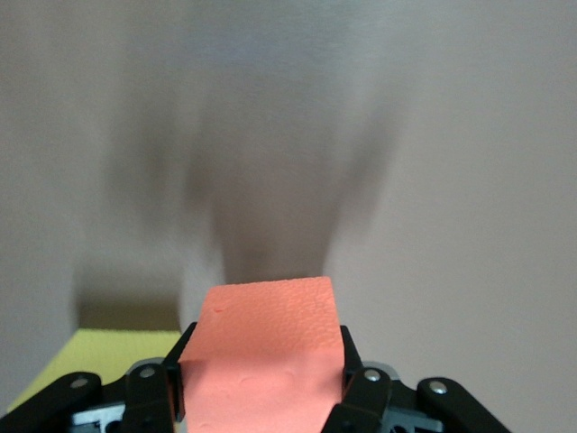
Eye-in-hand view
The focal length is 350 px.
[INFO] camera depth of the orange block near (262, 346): 12.5 centimetres
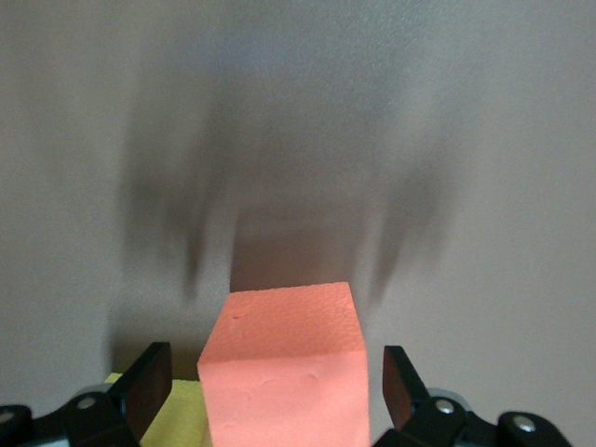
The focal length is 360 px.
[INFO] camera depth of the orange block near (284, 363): 11.9 centimetres
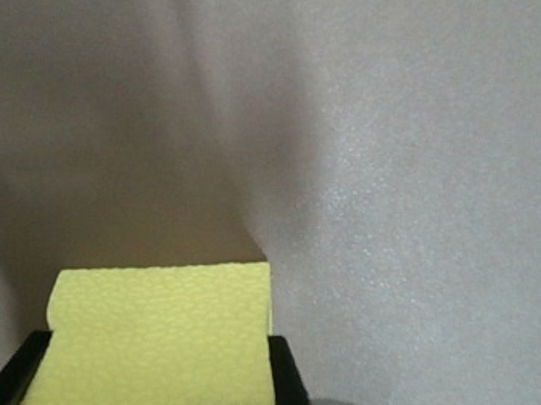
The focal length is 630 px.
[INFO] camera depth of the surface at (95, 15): 14.8 centimetres
